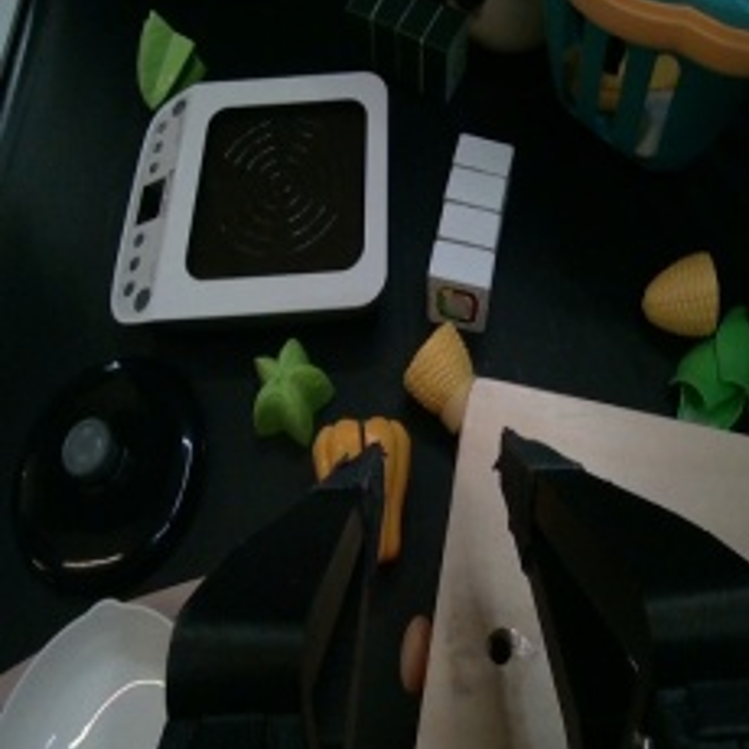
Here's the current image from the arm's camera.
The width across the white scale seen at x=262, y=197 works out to 177 mm.
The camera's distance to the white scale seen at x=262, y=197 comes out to 330 mm.
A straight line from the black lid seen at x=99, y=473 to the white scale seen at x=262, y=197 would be 157 mm long.
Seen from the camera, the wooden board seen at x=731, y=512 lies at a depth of 165 mm.
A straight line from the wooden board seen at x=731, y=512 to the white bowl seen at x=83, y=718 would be 296 mm long.
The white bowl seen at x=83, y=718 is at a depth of 250 mm.
